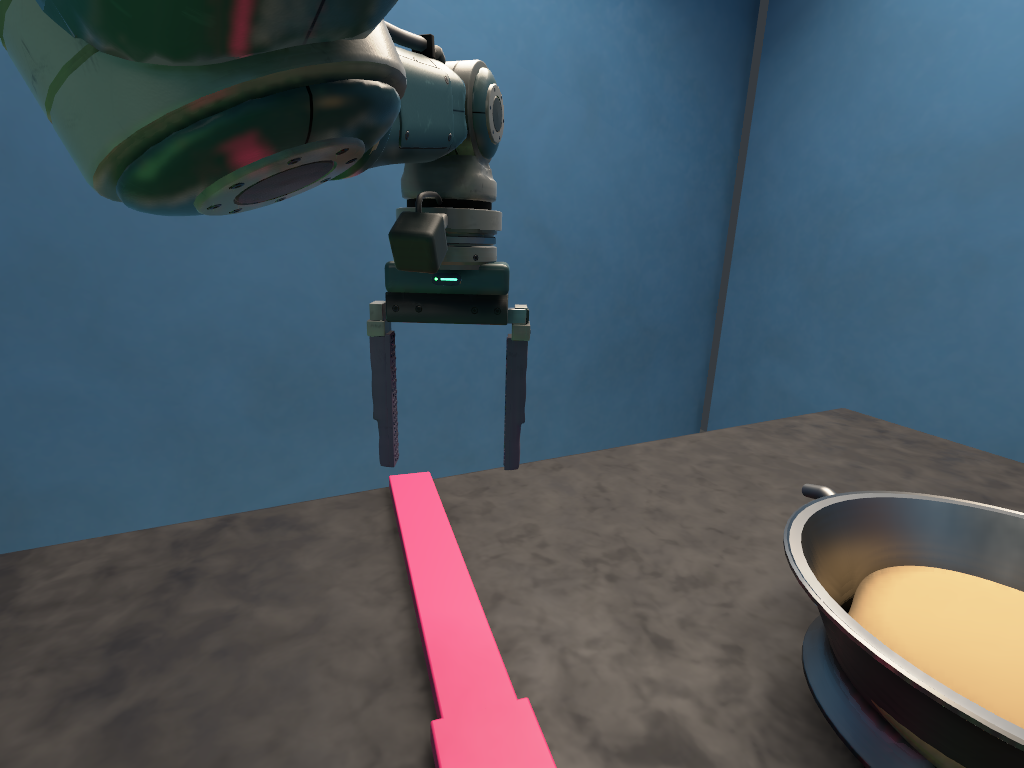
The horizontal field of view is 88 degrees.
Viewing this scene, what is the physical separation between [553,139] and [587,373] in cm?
96.2

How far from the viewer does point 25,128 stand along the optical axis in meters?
1.360

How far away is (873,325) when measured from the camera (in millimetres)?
1884

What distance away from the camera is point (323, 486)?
195.5cm

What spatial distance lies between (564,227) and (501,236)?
0.915 ft

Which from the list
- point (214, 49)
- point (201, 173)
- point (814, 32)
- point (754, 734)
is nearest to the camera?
point (214, 49)

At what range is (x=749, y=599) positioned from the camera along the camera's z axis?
1.680ft

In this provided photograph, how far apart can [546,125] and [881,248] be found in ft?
4.144

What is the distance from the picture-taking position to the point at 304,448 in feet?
6.194

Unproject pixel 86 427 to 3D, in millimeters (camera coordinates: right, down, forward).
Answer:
(-1278, 131, 1586)

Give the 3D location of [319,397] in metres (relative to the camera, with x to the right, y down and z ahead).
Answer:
(-0.679, 0.048, 1.864)

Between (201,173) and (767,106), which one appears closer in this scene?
(201,173)

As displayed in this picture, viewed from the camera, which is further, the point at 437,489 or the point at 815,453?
the point at 815,453

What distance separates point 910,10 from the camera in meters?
1.696

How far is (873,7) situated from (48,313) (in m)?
2.762

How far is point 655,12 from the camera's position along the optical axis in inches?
80.22

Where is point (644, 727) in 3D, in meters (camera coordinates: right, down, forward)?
(0.094, 0.243, 0.374)

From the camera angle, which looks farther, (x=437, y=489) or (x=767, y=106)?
(x=767, y=106)

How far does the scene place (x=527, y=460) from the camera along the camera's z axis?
7.644 feet

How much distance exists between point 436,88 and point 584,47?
80.06 inches

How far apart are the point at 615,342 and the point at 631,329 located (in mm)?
100

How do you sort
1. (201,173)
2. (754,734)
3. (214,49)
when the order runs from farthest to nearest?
(754,734)
(201,173)
(214,49)

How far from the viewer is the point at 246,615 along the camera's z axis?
0.468 metres
